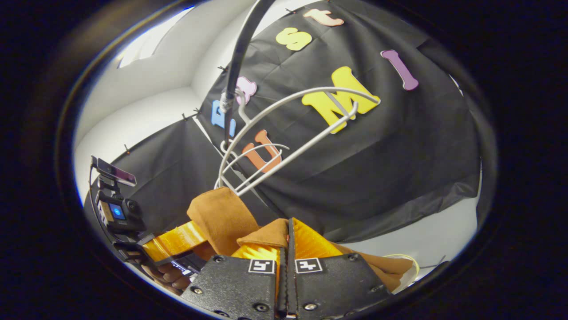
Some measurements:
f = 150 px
<question>how far away is pixel x=377, y=234 from the camera in this shot
Answer in a sentence.</question>
<answer>It's about 37.5 inches away.</answer>
<question>Estimate the distance between the camera and pixel x=317, y=87. Tell me briefly.</question>
<answer>Depth: 25.5 inches.</answer>
<question>How far from the camera would you say pixel x=350, y=182 is? Tell me briefly.</question>
<answer>Somewhere near 32.4 inches.</answer>
<question>How far is pixel x=295, y=199 from me, looking through this camera? Tell me briefly.</question>
<answer>41.2 inches.</answer>
